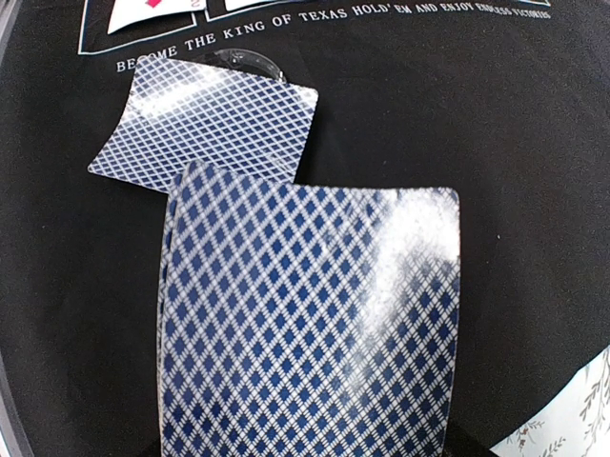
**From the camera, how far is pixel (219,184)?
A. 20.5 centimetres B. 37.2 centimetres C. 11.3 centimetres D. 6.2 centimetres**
D

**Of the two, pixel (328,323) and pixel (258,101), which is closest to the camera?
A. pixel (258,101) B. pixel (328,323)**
B

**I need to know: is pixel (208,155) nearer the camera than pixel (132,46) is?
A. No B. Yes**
B

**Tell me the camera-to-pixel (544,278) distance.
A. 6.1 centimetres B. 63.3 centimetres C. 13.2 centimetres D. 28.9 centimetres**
C

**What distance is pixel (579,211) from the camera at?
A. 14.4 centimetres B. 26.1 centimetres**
A

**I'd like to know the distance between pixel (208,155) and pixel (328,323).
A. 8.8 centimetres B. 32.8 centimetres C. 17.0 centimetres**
A

